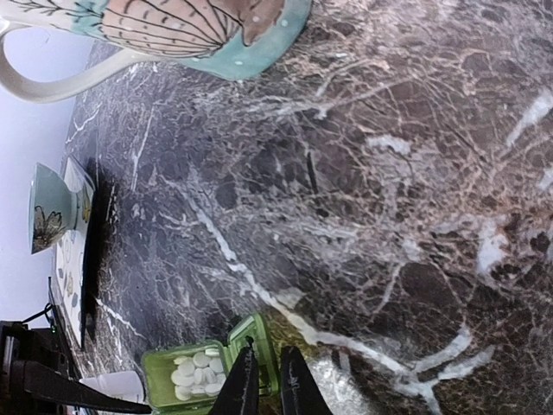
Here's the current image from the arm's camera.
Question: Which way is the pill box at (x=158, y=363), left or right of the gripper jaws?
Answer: Left

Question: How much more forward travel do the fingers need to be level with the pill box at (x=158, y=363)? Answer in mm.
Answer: Around 13 mm

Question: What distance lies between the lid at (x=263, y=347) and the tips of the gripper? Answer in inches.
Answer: Around 0.3 in

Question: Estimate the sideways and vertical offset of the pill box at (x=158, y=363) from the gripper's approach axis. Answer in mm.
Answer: Left: 51 mm / down: 28 mm

